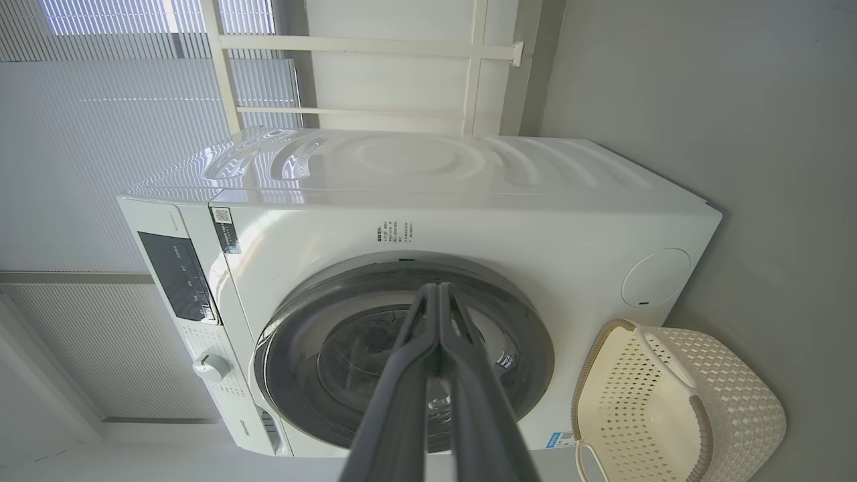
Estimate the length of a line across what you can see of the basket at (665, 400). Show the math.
Real span ≈ 29.8 cm
Edges: (574, 400), (778, 400)
Span in the image = 778 - 574 = 204 px
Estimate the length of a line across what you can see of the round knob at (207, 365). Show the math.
Real span ≈ 5.0 cm
Edges: (196, 358), (224, 376)
Span in the image = √((224 - 196)² + (376 - 358)²) = 33 px
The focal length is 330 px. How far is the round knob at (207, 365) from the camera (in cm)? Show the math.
Distance = focal length · real span / span in the image = 330 · 5.0 / 33 = 50.0 cm
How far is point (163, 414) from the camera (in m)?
1.807
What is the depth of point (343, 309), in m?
0.441
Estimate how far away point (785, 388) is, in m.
0.365
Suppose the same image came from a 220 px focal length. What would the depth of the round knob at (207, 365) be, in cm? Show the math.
Distance = focal length · real span / span in the image = 220 · 5.0 / 33 = 33.3 cm
